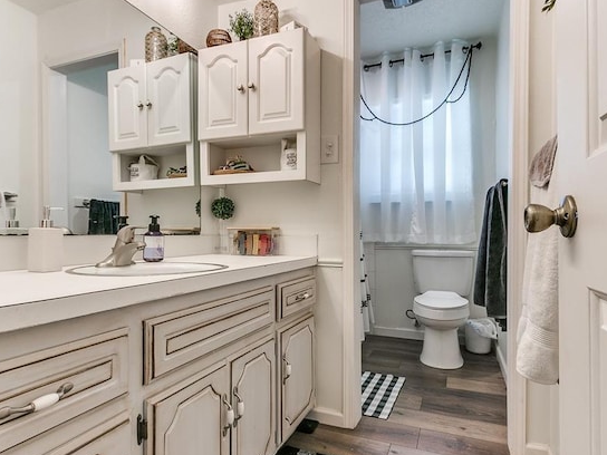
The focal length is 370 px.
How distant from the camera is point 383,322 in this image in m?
3.25

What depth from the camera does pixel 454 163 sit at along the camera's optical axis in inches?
115

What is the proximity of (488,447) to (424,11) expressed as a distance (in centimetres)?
262

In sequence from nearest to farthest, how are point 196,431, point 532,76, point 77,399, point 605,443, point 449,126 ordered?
point 605,443 < point 77,399 < point 196,431 < point 532,76 < point 449,126

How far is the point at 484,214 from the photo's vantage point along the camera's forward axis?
2.29m

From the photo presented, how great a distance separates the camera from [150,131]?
163 cm

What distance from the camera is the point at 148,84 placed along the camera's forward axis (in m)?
1.60

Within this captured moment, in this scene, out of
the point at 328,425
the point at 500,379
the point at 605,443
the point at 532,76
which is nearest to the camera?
the point at 605,443

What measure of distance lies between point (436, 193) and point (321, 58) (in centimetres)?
159

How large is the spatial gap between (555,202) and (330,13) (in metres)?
1.35

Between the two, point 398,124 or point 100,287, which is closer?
point 100,287

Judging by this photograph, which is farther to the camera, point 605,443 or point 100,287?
point 100,287

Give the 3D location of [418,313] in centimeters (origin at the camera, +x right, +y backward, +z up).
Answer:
(80, -257, -60)

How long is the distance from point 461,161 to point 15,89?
2.76m

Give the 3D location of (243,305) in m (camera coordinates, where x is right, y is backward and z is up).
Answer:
(-0.19, -1.19, -0.25)

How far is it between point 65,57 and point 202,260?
0.88 metres

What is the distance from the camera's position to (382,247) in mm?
3215

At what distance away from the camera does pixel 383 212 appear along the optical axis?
3.13 meters

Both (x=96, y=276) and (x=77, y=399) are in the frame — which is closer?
(x=77, y=399)

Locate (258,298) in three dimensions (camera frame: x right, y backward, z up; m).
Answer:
(-0.16, -1.27, -0.24)

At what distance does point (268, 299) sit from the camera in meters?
1.34

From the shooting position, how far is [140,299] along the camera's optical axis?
0.79m

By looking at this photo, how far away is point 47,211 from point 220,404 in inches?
31.4
